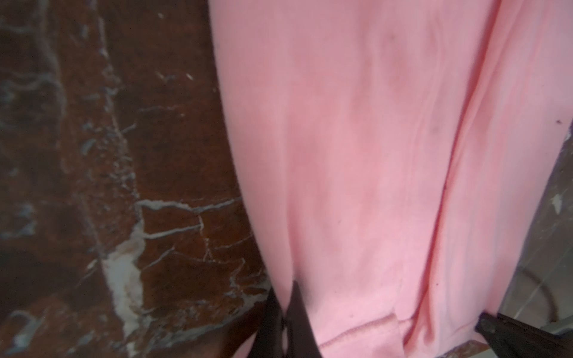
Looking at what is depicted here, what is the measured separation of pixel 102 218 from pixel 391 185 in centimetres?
11.3

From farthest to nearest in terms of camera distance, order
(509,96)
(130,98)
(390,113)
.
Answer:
(509,96) > (390,113) > (130,98)

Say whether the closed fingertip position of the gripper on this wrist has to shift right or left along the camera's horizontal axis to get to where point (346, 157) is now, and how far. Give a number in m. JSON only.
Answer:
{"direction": "right", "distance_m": 0.026}

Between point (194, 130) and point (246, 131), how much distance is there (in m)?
0.017

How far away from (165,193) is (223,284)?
4.4 cm

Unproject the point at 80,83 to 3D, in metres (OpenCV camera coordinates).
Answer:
(-0.058, -0.025, 0.056)

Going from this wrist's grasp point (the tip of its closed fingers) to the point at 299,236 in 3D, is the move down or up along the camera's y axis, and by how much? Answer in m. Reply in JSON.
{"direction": "up", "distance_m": 0.027}

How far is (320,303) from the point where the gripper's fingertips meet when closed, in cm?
2.2

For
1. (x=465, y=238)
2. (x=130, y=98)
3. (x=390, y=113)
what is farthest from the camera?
(x=465, y=238)

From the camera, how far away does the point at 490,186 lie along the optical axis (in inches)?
4.68

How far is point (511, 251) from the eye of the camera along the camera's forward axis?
15.6 centimetres

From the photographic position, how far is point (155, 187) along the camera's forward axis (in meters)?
0.069

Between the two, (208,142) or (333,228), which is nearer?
(208,142)

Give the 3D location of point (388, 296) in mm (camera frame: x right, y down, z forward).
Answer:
(58, 63, 113)

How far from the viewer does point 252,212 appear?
8.2cm

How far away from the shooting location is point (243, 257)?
0.087 meters

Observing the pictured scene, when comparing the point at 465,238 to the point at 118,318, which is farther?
the point at 465,238

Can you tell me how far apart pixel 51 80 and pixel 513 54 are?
17.8 centimetres

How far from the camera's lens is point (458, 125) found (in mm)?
97

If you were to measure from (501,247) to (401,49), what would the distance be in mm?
165

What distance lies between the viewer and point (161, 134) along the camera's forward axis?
6.6 centimetres

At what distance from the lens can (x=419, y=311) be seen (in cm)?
13.0

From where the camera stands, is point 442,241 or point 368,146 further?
point 442,241

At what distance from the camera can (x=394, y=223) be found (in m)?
0.100

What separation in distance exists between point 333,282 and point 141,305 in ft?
0.274

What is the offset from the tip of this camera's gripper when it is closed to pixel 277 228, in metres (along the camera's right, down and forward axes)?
(-0.003, -0.031, -0.009)

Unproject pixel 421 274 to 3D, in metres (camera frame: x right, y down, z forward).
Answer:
(0.081, 0.054, 0.119)
